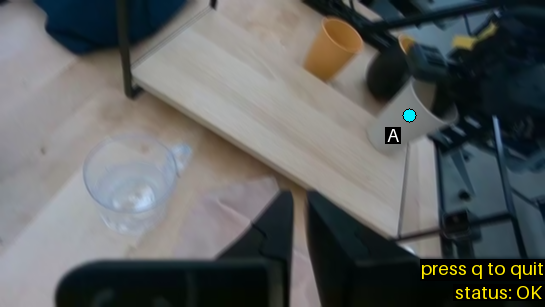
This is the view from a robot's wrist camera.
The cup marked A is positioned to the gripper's right.
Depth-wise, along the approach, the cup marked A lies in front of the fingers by 25.9 centimeters.
